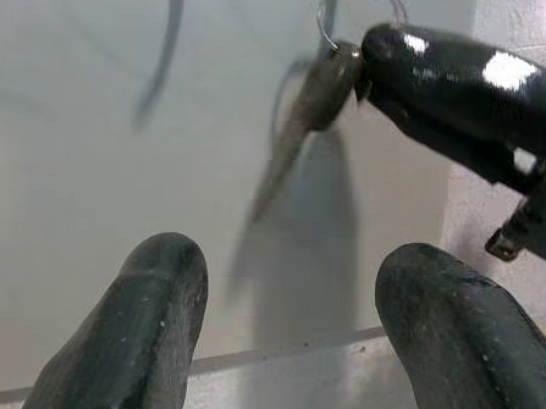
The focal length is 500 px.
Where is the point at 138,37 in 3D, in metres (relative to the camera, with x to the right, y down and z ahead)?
(-0.046, -0.057, 0.169)

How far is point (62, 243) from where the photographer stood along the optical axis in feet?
0.607

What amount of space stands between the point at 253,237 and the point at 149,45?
0.283ft

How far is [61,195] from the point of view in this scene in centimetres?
17.9

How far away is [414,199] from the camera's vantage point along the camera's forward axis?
0.760 ft

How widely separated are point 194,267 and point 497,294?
0.051m

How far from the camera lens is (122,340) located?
2.50 inches

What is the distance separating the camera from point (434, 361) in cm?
7.8

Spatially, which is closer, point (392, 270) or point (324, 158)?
point (392, 270)

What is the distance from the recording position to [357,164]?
215mm

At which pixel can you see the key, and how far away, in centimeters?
(303,108), 19.7 centimeters

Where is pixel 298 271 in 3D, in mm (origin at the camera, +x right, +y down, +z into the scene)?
(11, 30, 225)

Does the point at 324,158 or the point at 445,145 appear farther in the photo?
the point at 324,158

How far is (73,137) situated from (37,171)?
0.018 meters

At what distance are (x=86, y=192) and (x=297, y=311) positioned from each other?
0.111 meters

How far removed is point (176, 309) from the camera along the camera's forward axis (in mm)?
74

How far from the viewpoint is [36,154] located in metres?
0.172

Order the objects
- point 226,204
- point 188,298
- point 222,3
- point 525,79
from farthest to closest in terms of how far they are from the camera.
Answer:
point 226,204 → point 222,3 → point 525,79 → point 188,298
